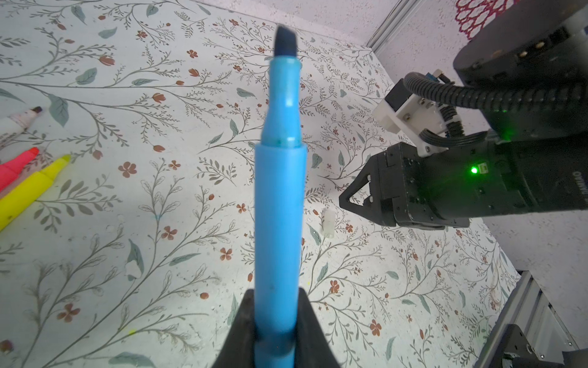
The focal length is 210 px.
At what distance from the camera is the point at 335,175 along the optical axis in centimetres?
35.7

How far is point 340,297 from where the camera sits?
0.266 m

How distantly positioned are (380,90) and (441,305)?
0.497 m

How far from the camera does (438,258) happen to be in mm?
381

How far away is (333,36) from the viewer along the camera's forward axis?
60.9 centimetres

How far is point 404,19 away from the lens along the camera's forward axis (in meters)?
0.638

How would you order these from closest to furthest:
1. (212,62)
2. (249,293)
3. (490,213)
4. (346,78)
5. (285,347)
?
(285,347) < (249,293) < (490,213) < (212,62) < (346,78)

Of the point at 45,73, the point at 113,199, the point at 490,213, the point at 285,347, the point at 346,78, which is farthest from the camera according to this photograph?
the point at 346,78

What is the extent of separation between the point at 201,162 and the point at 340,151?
0.825ft

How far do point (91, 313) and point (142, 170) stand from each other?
127 millimetres

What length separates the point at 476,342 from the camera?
0.335 meters

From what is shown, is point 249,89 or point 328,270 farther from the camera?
point 249,89

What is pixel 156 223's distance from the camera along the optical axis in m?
0.213

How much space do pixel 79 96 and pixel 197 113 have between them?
12.5 centimetres

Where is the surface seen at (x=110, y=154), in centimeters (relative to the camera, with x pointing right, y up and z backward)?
(-17.8, 2.7, -22.1)

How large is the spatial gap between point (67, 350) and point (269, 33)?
1.790ft

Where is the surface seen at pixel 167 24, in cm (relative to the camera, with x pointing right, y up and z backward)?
(-17.8, 24.0, -33.7)

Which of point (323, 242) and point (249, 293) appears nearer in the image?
point (249, 293)

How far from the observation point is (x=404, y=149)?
18.4cm

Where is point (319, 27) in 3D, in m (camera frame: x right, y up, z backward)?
(0.121, 0.412, -0.588)

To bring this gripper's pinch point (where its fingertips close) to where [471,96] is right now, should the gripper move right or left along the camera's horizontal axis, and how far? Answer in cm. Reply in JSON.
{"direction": "right", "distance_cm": 11.1}

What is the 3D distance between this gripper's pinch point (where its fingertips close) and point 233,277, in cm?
14.3

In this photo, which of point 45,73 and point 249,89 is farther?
point 249,89

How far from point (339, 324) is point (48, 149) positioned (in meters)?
0.358

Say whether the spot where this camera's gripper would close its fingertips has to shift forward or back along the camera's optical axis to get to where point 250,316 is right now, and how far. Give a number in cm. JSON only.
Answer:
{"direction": "back", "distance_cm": 2.3}

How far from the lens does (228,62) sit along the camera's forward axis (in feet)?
1.188

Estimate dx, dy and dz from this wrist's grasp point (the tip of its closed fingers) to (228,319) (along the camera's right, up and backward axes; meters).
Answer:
(-0.047, -0.077, -0.111)
